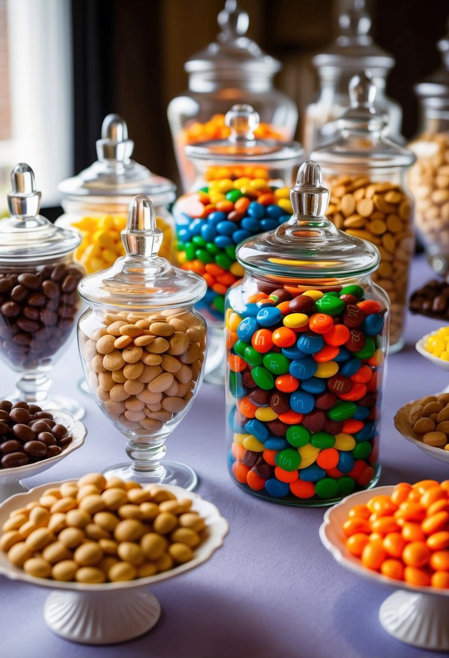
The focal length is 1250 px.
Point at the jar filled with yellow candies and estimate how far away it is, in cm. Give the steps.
Location: (112, 198)
Opposite edges: (97, 271), (124, 121)
Apparent size = √((124 - 97)² + (271 - 121)²) = 152 px
Physical size ≈ 12.5 cm
Depth = focal length · physical size / apparent size = 1250 · 12.5 / 152 = 102.8 cm
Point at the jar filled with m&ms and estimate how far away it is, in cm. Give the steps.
Location: (305, 359)
Opposite edges: (302, 503), (310, 161)
Apparent size = √((310 - 302)² + (503 - 161)²) = 342 px
Physical size ≈ 22.7 cm
Depth = focal length · physical size / apparent size = 1250 · 22.7 / 342 = 83.0 cm
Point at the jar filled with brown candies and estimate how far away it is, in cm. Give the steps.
Location: (143, 348)
Opposite edges: (137, 196), (151, 482)
Apparent size = √((151 - 137)² + (482 - 196)²) = 286 px
Physical size ≈ 18.9 cm
Depth = focal length · physical size / apparent size = 1250 · 18.9 / 286 = 82.6 cm
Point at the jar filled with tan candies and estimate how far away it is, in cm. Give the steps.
Location: (372, 194)
Opposite edges: (352, 79), (402, 346)
Apparent size = √((402 - 352)² + (346 - 79)²) = 272 px
Physical size ≈ 22.7 cm
Depth = focal length · physical size / apparent size = 1250 · 22.7 / 272 = 104.3 cm
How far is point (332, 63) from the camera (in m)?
1.38
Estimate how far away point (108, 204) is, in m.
1.02
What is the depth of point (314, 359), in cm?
81.1
